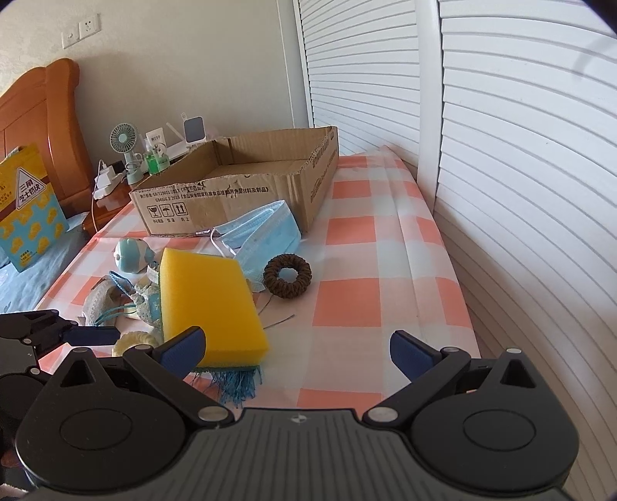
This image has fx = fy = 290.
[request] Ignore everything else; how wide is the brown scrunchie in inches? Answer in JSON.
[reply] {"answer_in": 1.7}
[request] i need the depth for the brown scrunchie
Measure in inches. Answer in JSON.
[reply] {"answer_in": 9.9}
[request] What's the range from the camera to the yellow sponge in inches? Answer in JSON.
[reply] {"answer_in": 7.8}
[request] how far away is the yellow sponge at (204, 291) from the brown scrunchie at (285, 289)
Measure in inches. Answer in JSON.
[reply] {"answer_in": 3.0}
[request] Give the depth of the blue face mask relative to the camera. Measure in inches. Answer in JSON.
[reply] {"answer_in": 11.2}
